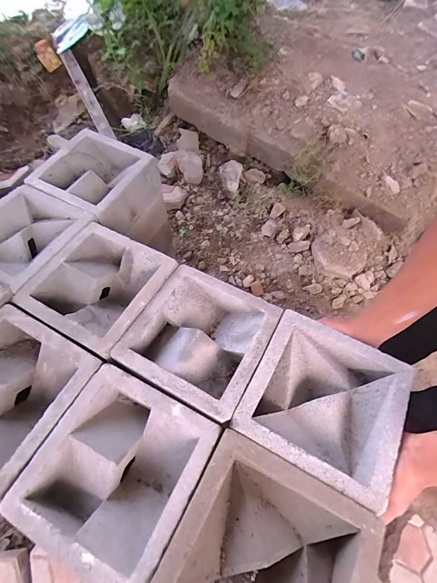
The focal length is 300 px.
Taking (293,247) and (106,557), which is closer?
(106,557)

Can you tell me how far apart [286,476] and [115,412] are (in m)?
0.256

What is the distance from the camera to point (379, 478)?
1.168 ft

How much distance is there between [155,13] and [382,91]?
111.2 cm

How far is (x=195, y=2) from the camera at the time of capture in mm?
1333

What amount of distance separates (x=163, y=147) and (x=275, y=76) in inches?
23.52

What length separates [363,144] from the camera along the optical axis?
117.5 centimetres

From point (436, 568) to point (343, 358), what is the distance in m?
0.697

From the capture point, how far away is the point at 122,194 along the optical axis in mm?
614

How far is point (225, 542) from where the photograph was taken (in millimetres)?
356

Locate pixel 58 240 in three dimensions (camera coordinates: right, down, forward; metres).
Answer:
(-0.290, -0.092, 0.539)

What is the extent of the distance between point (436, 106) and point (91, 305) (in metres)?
1.606

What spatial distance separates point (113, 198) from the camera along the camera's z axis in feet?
1.956

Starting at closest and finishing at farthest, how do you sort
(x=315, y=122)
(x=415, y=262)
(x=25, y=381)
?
(x=415, y=262), (x=25, y=381), (x=315, y=122)

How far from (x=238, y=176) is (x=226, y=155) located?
136 millimetres

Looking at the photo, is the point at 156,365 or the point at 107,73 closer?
the point at 156,365

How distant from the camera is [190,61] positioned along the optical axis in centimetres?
131.4

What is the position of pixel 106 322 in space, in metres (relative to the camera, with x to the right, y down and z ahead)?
(-0.183, 0.051, 0.489)

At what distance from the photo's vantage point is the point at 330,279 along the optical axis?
119.3 cm

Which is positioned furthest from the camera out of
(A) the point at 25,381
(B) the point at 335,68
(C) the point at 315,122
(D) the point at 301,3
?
(D) the point at 301,3

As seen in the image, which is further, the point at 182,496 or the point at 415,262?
the point at 415,262

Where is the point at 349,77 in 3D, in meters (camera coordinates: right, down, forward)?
(0.569, -0.926, 1.289)

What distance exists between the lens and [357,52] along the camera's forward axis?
55.43 inches
